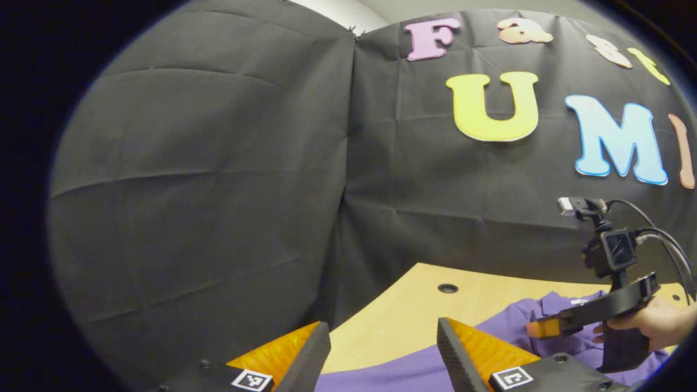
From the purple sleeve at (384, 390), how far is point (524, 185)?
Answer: about 73.8 cm
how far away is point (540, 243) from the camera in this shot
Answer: about 52.0 cm
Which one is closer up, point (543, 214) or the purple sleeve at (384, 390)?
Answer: the purple sleeve at (384, 390)
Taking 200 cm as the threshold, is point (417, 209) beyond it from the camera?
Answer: no
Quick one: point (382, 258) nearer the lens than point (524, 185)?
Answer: no
